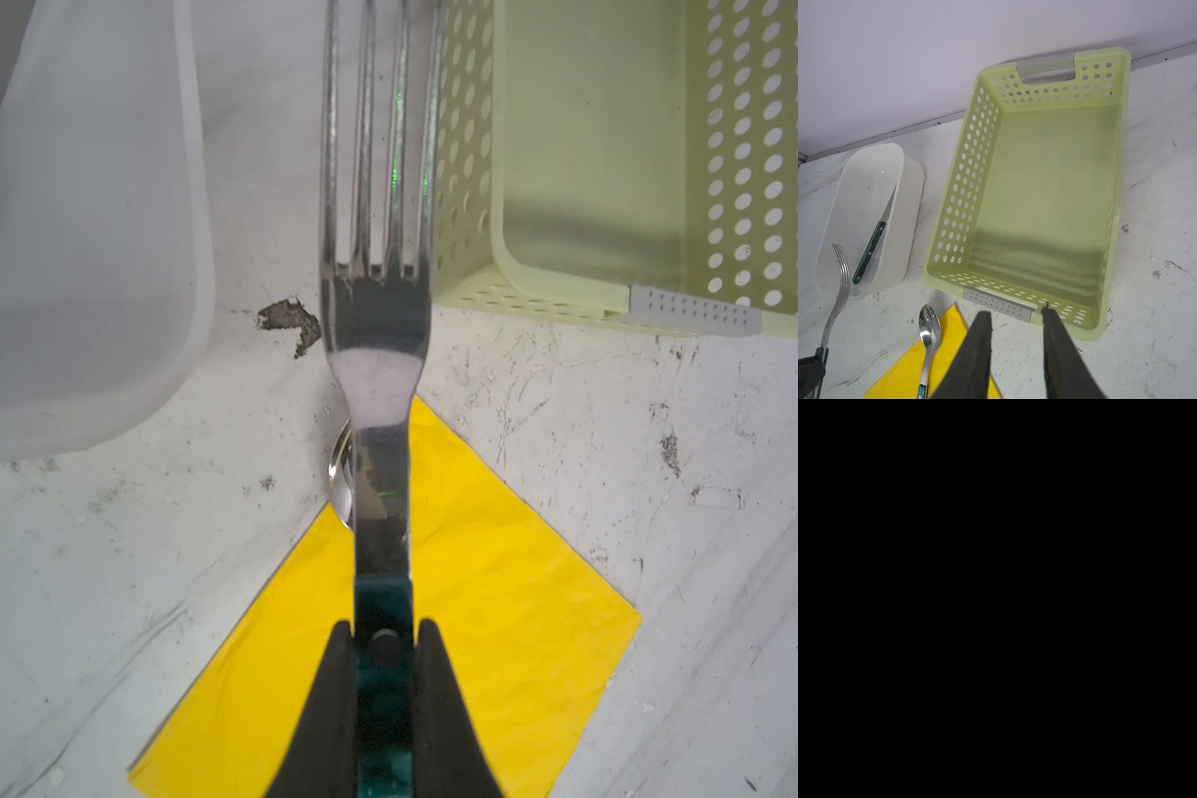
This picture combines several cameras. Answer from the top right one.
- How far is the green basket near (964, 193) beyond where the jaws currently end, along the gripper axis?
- 23.3 cm
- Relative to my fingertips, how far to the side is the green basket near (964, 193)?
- 6.8 cm left
